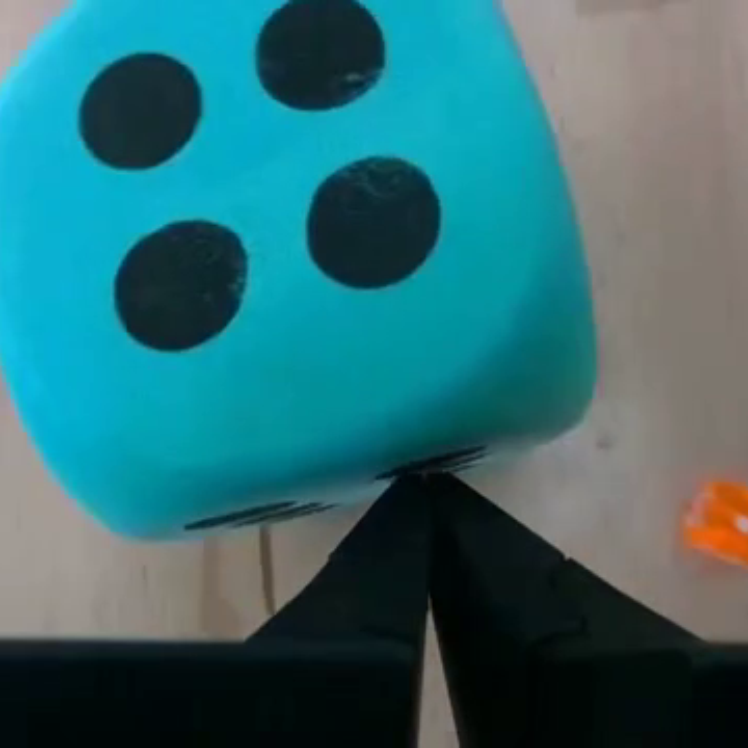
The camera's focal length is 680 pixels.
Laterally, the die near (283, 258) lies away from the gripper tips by 0.8 inches left.
